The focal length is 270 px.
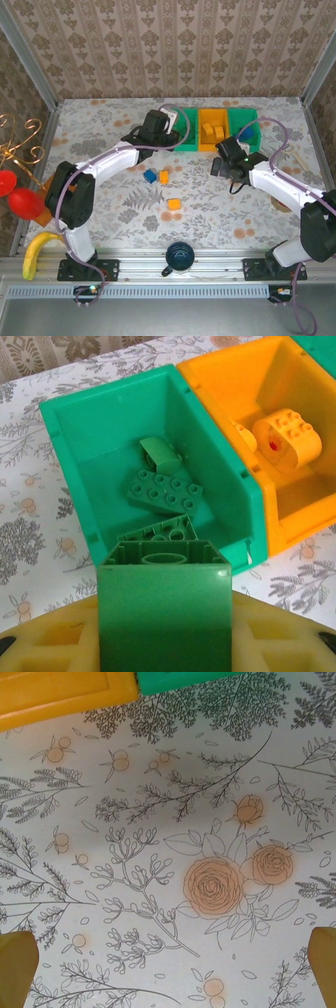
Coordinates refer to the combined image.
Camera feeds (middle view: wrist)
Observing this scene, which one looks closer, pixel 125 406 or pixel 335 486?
pixel 125 406

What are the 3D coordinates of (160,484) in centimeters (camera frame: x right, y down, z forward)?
(-0.7, -1.7, 24.7)

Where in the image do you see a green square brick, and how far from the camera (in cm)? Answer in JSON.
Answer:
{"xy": [162, 616], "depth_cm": 6.3}

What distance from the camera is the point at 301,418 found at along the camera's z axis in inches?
10.44

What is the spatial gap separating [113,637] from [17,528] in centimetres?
22.6

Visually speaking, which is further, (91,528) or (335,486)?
(335,486)

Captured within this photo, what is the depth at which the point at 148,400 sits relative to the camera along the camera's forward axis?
0.819ft

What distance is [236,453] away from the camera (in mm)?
200

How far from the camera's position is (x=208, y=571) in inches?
2.48

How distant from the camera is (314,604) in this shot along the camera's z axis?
0.234 meters

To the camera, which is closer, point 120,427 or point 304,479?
point 120,427

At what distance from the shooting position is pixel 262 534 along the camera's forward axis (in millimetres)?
204

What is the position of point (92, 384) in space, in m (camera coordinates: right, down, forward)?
(-0.093, -0.147, 0.331)

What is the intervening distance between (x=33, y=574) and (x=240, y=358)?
272 mm

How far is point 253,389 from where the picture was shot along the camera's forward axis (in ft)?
1.004

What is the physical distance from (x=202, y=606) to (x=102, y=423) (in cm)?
22.0

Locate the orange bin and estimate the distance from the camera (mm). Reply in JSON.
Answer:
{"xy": [327, 504], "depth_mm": 225}

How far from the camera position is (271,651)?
0.058 meters

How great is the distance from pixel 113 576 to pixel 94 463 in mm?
232
